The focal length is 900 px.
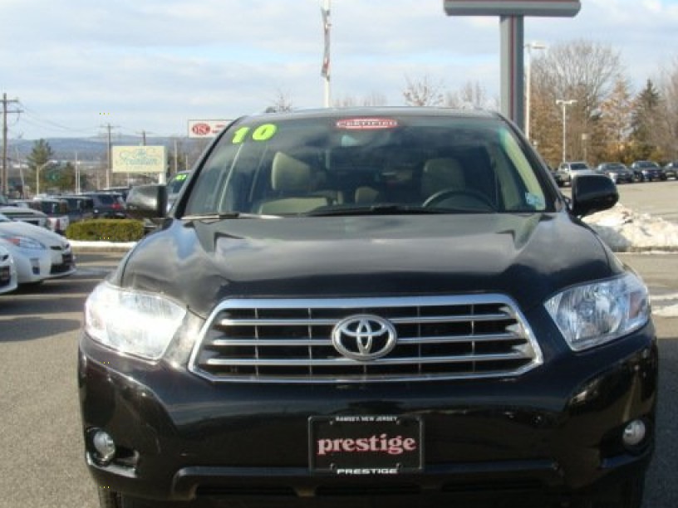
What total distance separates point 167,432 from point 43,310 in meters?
8.36

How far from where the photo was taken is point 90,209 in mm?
40251

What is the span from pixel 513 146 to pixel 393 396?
210 centimetres

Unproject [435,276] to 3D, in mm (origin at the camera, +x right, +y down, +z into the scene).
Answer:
(314, 74, 2921)

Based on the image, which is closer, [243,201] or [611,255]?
[611,255]

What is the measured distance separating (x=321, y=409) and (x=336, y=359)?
0.54 ft

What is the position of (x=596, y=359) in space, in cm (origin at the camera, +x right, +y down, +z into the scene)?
(83, 34, 291)

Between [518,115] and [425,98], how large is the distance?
19476 mm

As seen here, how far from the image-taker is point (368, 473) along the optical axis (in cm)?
280

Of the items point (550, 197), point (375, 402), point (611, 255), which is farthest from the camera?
point (550, 197)

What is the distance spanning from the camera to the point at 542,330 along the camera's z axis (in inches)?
113

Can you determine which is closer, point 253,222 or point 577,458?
point 577,458

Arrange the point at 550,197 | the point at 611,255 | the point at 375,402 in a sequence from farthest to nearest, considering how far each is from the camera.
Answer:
the point at 550,197
the point at 611,255
the point at 375,402

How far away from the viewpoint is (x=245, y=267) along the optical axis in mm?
3068

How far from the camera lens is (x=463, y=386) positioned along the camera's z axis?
281 centimetres

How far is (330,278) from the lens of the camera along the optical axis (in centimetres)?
292

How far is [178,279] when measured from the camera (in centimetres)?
309

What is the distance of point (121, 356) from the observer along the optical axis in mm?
3018

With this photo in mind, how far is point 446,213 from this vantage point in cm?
392

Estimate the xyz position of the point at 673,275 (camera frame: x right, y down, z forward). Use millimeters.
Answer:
(4936, 312, 13227)

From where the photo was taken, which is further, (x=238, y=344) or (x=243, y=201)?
(x=243, y=201)

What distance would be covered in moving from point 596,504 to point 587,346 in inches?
29.7

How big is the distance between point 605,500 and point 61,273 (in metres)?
10.9
